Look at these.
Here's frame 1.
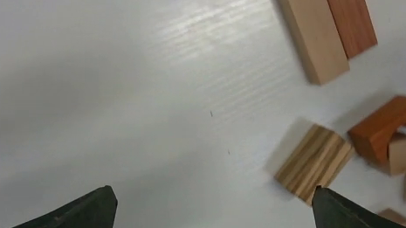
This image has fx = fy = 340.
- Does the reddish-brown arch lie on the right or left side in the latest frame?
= right
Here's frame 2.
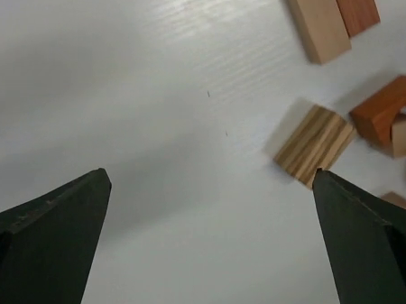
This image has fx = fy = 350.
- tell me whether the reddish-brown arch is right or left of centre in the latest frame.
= right
